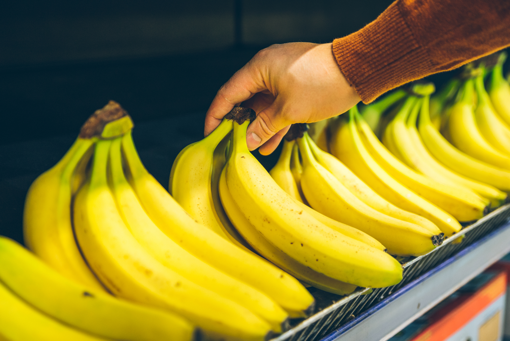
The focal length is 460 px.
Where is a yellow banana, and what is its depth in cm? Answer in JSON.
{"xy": [181, 255], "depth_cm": 32.1}
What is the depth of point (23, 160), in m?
0.381
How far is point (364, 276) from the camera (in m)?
0.334
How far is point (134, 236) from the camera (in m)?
0.325
